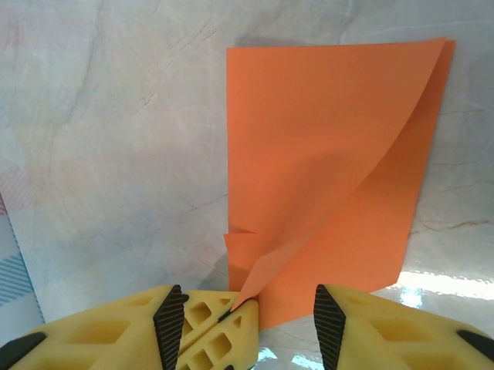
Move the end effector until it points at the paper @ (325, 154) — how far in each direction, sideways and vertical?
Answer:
Move the gripper 0.034 m to the right and 0.026 m up.
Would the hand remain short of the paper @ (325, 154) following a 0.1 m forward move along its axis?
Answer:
No.
